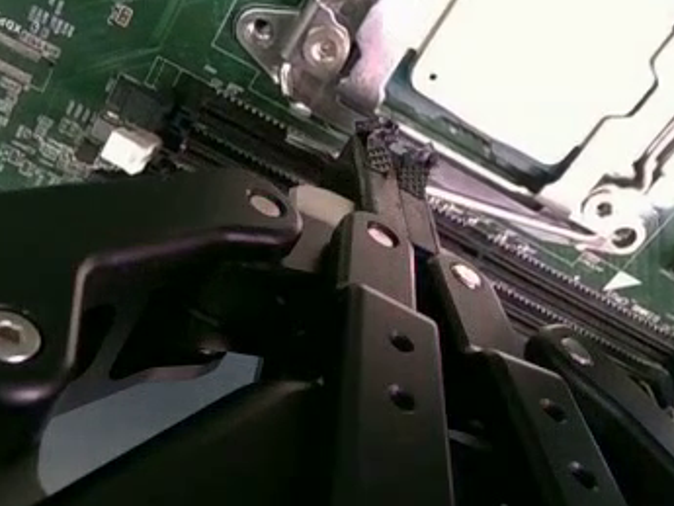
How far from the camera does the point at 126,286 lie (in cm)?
9.2

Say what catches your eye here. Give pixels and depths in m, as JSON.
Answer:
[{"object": "closed silver metal cpu cover", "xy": [575, 30], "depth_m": 0.145}]

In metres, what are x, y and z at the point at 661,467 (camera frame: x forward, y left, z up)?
(0.103, -0.042, -0.028)

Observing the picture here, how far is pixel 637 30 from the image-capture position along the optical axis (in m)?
0.146

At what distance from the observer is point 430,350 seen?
0.097m

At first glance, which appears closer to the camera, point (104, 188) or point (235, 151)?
point (104, 188)

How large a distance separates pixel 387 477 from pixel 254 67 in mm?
105

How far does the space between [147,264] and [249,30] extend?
76mm

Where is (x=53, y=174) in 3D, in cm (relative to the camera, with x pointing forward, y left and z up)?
(17.1, 6.3, 1.8)

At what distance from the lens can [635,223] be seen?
0.175 meters

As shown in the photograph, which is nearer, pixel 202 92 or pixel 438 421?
pixel 438 421

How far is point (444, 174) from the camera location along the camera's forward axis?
16.8 centimetres

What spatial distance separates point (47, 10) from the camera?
0.496ft

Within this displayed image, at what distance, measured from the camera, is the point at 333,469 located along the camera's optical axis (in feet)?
0.237

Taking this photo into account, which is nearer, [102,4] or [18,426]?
[18,426]

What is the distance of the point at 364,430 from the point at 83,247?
0.124 feet

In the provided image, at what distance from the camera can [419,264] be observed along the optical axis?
0.130 meters

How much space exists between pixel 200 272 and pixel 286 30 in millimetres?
67
